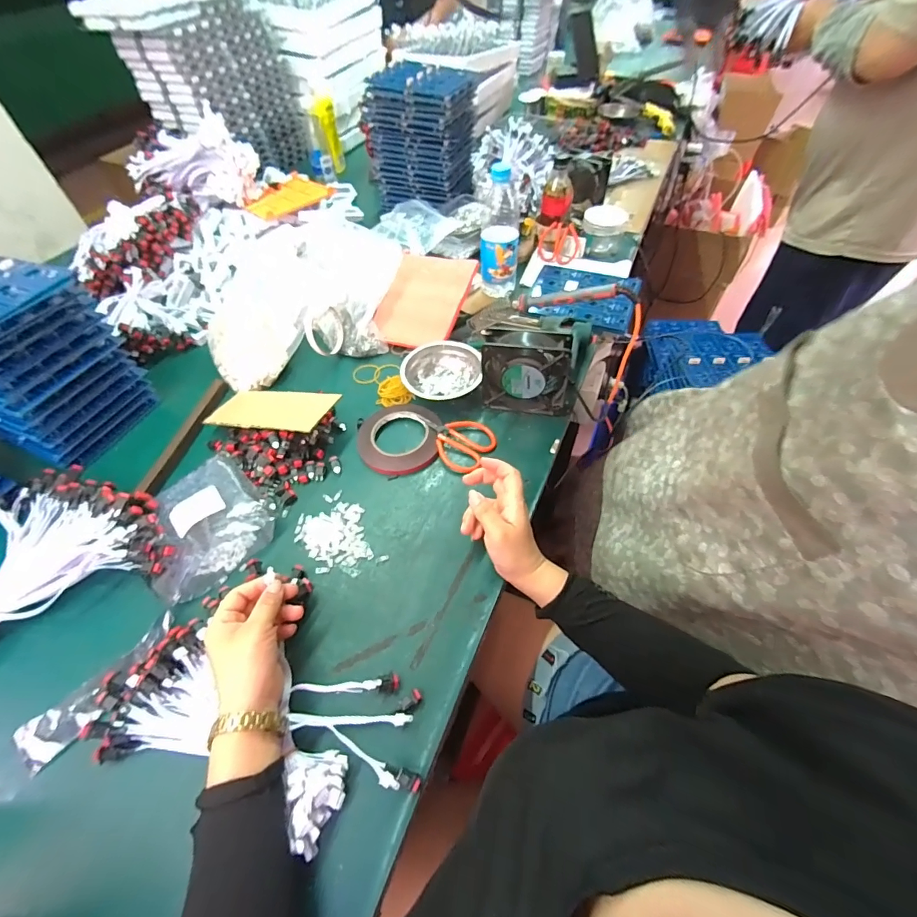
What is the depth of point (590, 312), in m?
0.776
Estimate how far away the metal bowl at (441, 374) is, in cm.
68.0
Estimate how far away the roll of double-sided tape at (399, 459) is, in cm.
61.2
